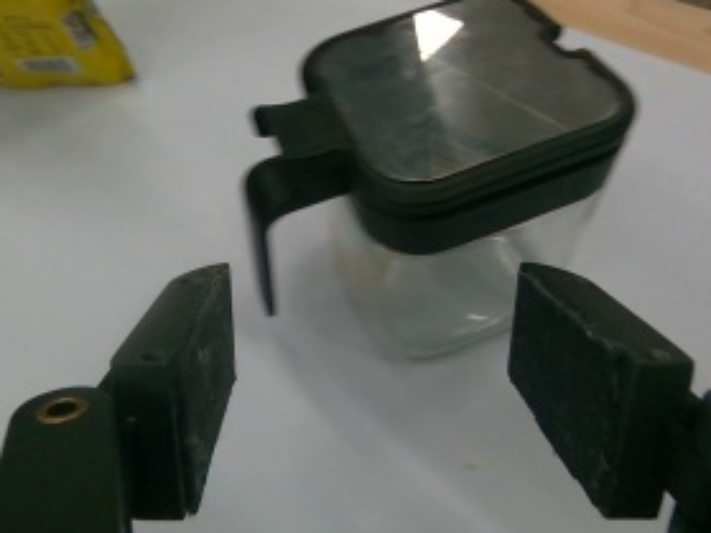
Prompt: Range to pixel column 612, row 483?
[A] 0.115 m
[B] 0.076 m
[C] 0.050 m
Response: B

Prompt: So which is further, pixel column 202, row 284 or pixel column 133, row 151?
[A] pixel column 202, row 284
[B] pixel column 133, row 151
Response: B

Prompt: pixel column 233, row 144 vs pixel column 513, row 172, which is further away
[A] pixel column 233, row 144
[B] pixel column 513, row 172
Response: A

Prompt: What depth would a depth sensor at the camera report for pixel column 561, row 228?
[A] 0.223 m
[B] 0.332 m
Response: A

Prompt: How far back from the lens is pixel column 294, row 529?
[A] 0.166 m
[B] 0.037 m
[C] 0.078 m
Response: A

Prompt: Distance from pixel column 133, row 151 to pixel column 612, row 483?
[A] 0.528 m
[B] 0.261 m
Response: B

